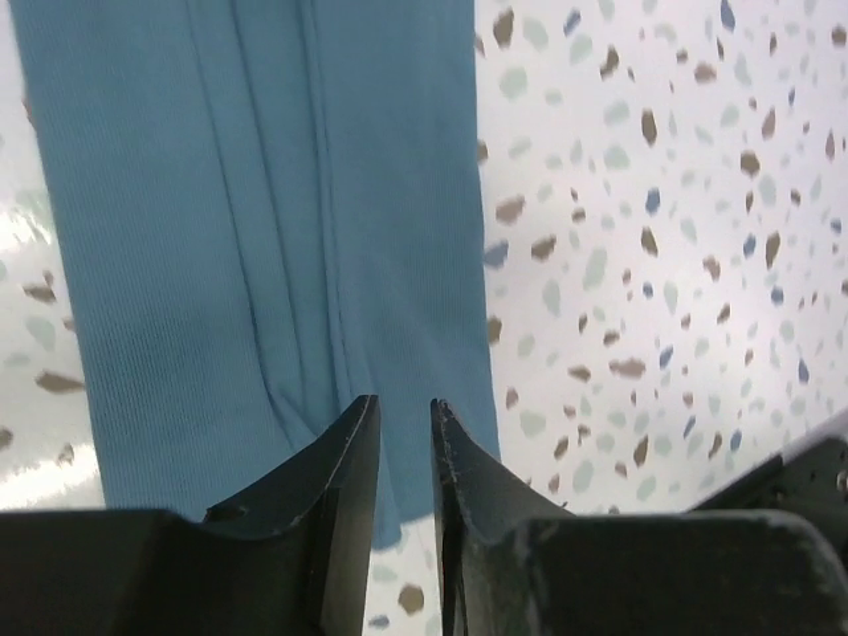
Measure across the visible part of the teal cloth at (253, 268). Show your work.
Physical size ≈ 19.0 cm
Edge pixels: (67, 279), (481, 256)
Size in the image = √((481 - 67)² + (279 - 256)²) = 415 px
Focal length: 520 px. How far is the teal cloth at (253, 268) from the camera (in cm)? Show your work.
Distance = focal length · physical size / size in the image = 520 · 19.0 / 415 = 23.8 cm
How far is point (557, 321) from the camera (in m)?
0.31
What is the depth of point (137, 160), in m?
0.21
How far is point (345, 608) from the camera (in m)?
0.08
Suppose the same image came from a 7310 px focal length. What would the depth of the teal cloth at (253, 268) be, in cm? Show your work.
Distance = focal length · physical size / size in the image = 7310 · 19.0 / 415 = 334.7 cm
